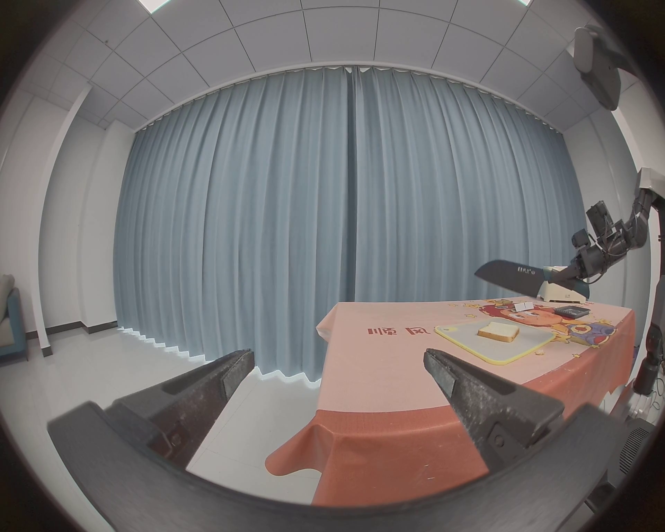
Estimate depth: pixel (x=282, y=309). Give it in m. Number only.
1.2

Depth to pixel (x=247, y=132), please. Give it in m. Number only.
1.3

Determine whether pixel (x=372, y=290) is positioned at a distance of less than 0.6 metres from the camera. Answer yes or no.
No

